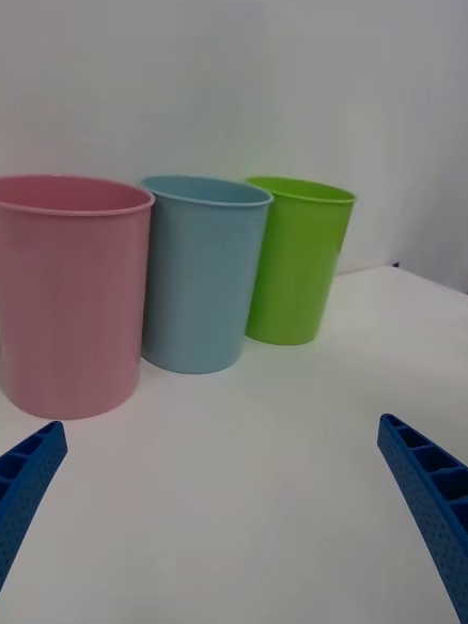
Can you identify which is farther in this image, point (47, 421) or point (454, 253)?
point (454, 253)

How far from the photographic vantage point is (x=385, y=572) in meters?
0.336

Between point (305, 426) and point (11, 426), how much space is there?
316 millimetres

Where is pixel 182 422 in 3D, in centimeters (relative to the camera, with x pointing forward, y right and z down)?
(46.4, -5.8, 12.3)

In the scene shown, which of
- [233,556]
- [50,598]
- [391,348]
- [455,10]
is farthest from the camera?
[455,10]

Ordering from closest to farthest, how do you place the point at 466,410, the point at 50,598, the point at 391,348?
the point at 50,598 < the point at 466,410 < the point at 391,348

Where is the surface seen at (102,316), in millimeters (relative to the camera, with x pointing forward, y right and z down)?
(405, -128, 5)

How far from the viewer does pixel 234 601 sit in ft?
0.988

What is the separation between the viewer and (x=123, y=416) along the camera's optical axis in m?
0.460

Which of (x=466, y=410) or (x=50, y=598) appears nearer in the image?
(x=50, y=598)

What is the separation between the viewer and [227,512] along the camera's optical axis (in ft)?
1.210

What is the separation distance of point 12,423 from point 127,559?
19.7 cm

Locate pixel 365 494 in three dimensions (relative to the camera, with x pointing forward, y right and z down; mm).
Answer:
(408, 128, 177)

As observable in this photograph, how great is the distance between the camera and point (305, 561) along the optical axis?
336mm

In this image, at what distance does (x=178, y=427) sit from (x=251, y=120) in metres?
0.454

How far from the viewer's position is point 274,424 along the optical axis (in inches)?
19.02

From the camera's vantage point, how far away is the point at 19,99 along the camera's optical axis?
1.413 feet

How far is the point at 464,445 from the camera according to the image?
49.2 centimetres

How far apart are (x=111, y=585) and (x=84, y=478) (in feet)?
0.343

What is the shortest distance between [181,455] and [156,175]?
364mm

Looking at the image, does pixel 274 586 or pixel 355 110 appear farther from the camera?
pixel 355 110

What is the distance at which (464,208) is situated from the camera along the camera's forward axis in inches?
49.00

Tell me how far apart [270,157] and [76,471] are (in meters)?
0.538
